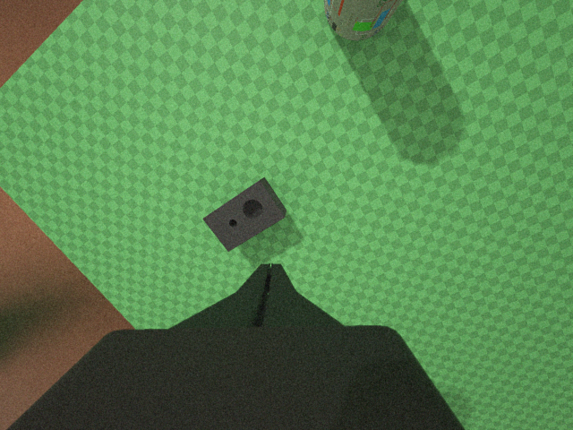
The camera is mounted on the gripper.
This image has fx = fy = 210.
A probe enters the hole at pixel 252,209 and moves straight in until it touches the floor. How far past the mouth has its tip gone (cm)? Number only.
1
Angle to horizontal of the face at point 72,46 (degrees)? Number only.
0
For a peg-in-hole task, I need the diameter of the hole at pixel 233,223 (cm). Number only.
1
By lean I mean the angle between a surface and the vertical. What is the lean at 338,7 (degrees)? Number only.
0
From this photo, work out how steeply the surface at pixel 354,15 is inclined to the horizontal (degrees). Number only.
90
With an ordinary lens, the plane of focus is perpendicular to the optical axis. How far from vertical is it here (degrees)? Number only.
73
